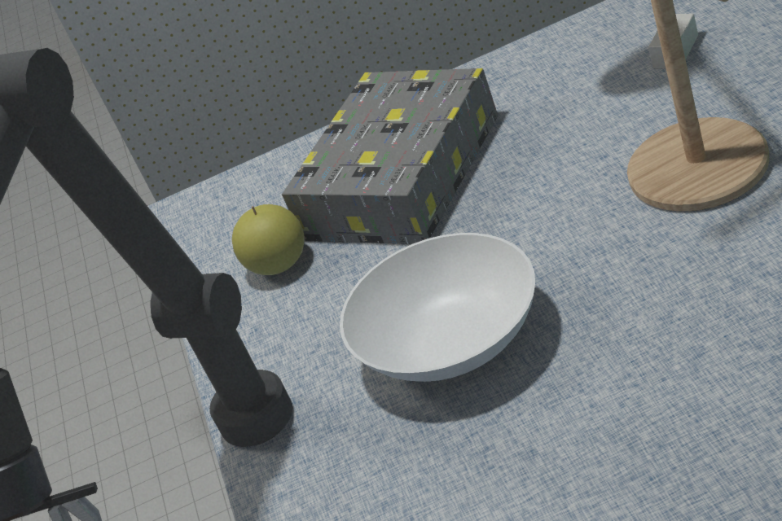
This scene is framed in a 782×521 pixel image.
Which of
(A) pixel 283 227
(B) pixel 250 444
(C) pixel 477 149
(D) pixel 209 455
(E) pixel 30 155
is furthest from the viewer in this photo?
(E) pixel 30 155

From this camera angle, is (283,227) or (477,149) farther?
(477,149)

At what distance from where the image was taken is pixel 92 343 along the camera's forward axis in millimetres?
3082

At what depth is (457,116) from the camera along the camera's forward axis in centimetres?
145.1

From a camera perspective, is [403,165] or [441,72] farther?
[441,72]

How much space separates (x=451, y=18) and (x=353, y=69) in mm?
154

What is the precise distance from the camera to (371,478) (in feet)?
3.851

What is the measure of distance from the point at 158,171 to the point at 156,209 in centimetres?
29.9

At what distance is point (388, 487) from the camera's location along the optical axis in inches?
45.65

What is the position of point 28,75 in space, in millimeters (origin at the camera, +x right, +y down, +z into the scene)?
(-251, -128, 949)

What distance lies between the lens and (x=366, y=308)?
1.298m

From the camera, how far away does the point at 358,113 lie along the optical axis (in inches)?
59.40

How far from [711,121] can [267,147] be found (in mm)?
742

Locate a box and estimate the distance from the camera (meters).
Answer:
(393, 156), 1.422 meters

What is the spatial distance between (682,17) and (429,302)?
18.48 inches

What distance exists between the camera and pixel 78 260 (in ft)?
11.048

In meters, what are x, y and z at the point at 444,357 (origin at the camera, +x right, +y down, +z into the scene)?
(0.049, 0.089, 1.256)

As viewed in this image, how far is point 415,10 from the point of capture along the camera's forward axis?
1.887m
